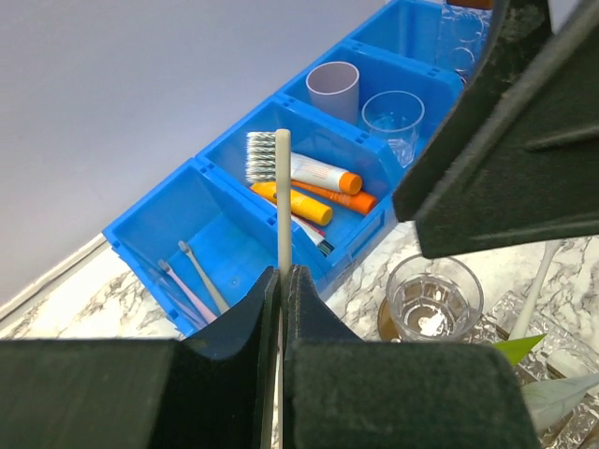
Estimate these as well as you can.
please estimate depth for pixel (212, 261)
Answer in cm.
Depth: 53.0 cm.
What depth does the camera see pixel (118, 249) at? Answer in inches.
Maybe 17.3 in.
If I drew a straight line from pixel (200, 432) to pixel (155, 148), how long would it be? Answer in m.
That's roughly 0.627 m.
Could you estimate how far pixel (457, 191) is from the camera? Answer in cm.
Roughly 9.3 cm from the viewpoint.
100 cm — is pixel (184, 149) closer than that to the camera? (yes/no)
yes
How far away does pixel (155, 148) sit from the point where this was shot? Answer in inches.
23.6 in, roughly.
